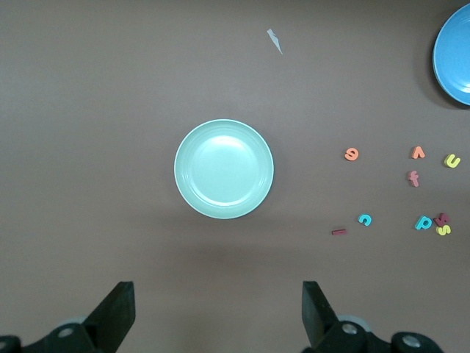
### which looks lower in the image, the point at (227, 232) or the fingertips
The fingertips are lower in the image.

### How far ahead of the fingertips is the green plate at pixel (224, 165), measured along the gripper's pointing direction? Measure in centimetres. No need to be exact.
The green plate at pixel (224, 165): 42 centimetres.

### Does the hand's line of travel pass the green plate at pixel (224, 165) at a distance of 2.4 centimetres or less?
No.

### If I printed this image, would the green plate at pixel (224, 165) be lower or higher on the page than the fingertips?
In the image, the green plate at pixel (224, 165) appears higher than the fingertips.

